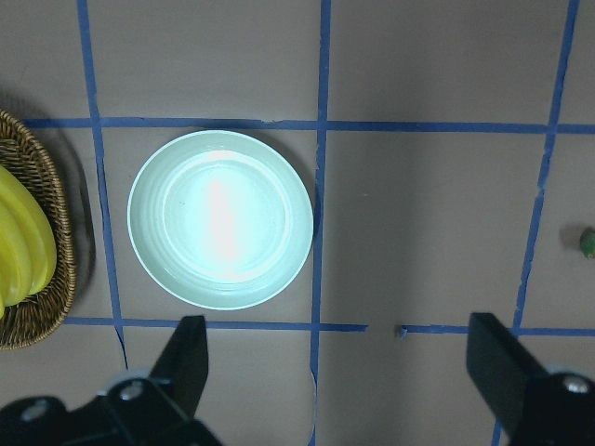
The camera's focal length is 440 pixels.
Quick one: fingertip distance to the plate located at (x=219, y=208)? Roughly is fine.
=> Distance is 33 cm.
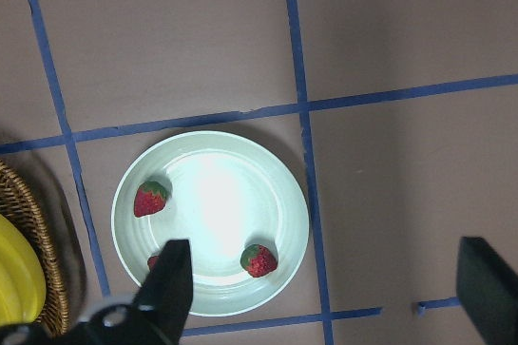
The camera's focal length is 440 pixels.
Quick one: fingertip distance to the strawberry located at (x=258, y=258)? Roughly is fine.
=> Distance is 30 cm.
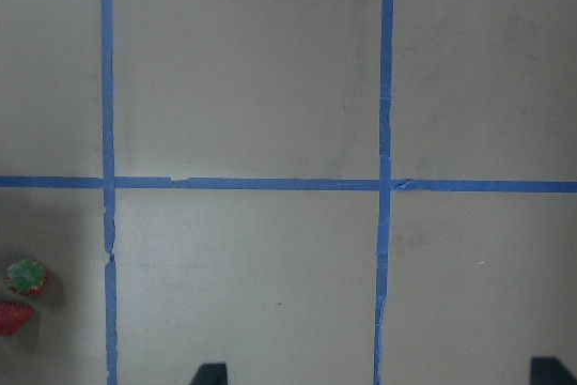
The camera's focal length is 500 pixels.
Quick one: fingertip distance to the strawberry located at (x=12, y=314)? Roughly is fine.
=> Distance is 40 cm.
